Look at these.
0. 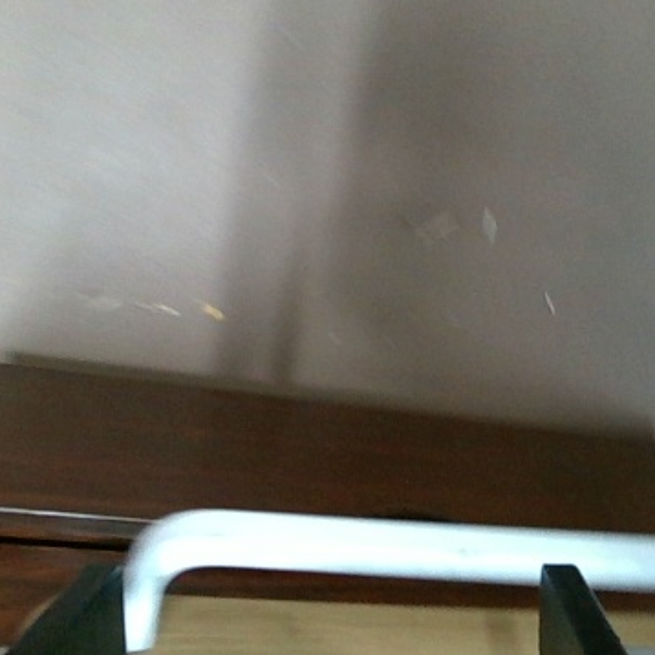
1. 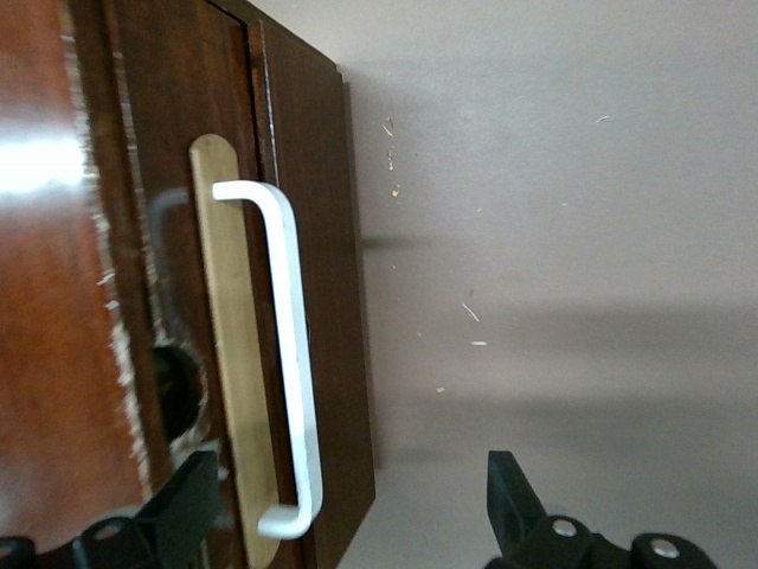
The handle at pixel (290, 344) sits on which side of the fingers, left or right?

left

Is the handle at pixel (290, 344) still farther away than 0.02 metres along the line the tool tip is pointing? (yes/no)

yes

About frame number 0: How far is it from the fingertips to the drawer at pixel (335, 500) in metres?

approximately 0.07 metres

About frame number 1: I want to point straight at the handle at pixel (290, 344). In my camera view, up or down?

up

